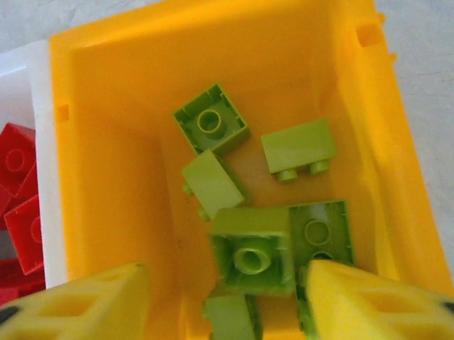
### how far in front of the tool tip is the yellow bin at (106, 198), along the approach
Approximately 28mm.

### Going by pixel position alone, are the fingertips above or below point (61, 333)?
In the shot, the fingertips are above point (61, 333).

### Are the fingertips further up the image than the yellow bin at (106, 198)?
No.

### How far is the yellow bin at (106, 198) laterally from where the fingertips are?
49mm left, more or less.

